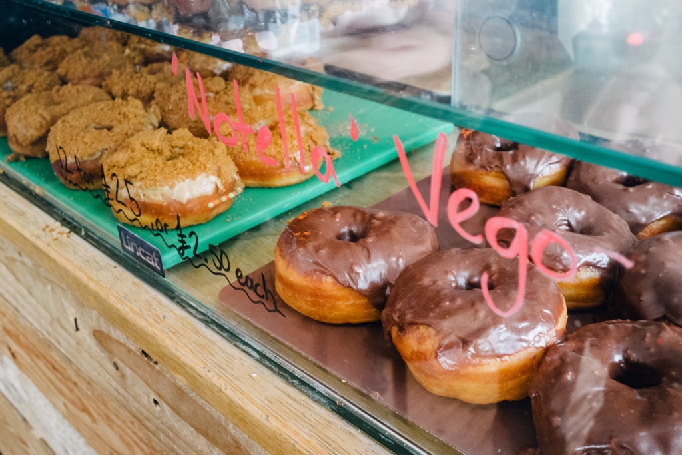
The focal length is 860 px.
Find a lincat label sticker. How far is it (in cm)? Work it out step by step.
Position in the image: (141, 250)
Edges: (116, 226), (165, 274)
Size in pixels = √((165 − 116)² + (274 − 226)²) = 69 px
Real size ≈ 4.2 cm
Depth = focal length × real size ÷ size in pixels = 860 × 4.2 ÷ 69 = 52.3 cm
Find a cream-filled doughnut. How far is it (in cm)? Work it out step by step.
Position in the image: (171, 178)
Edges: (104, 177), (239, 178)
Size in pixels = √((239 − 104)² + (178 − 177)²) = 135 px
Real size ≈ 8.9 cm
Depth = focal length × real size ÷ size in pixels = 860 × 8.9 ÷ 135 = 56.7 cm
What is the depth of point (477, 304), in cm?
41.2
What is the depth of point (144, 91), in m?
0.691
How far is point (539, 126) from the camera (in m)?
0.338
